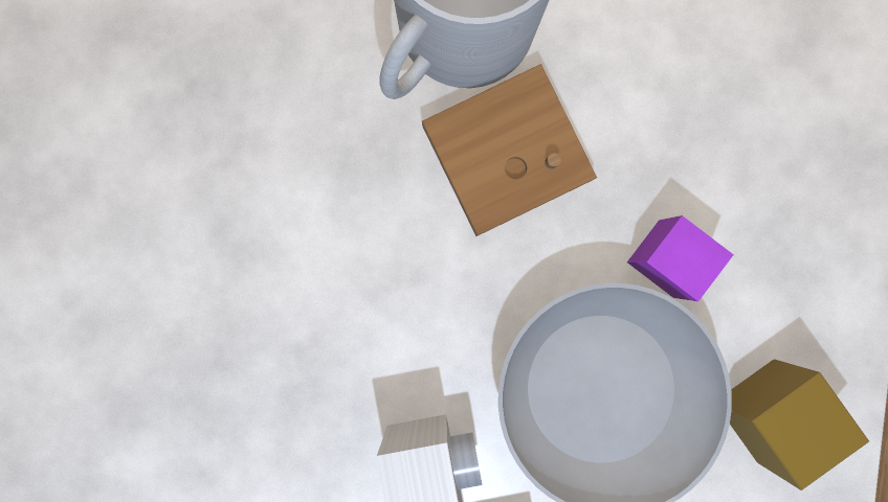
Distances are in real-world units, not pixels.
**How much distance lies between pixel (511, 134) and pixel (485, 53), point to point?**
61 mm

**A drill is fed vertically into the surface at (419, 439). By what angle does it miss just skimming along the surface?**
0 deg

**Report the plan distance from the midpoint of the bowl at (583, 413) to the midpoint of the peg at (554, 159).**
149 mm

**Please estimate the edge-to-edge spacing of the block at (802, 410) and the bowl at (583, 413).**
8 mm

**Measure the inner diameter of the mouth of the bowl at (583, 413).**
133 mm

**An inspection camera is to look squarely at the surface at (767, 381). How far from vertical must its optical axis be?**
90 deg

